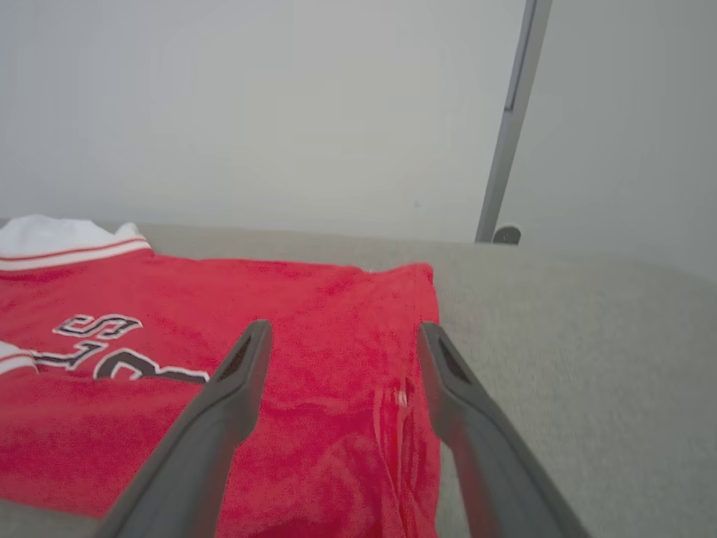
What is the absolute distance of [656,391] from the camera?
0.820 ft

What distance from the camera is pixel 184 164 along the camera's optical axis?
1.899ft

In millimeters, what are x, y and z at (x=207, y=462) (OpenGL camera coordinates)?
(-27, -35, -64)

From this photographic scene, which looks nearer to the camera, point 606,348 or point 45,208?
point 606,348

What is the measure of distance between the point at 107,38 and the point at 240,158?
23.4 cm

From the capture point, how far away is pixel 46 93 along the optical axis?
1.733 feet

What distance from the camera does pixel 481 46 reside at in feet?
1.464

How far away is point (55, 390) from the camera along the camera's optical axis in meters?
0.220

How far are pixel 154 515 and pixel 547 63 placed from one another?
1.924 feet

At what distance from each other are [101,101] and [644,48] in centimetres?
74.4

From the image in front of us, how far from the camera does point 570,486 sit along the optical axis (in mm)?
200

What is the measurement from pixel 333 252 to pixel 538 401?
229 mm

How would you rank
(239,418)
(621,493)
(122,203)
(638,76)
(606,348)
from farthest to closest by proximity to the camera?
(122,203)
(638,76)
(606,348)
(621,493)
(239,418)

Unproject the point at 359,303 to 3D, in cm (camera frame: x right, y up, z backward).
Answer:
(0.1, -2.9, -30.4)

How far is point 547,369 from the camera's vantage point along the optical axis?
26.1cm

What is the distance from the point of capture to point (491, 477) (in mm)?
66

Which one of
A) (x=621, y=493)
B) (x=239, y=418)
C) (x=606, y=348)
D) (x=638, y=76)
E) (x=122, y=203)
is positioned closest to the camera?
(x=239, y=418)

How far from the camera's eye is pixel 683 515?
7.45 inches

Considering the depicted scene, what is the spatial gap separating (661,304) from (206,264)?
0.417 meters

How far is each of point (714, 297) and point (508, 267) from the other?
187 millimetres

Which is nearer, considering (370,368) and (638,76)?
(370,368)

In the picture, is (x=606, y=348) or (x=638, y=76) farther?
(x=638, y=76)

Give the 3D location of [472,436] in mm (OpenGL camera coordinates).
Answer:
(23, -33, -74)
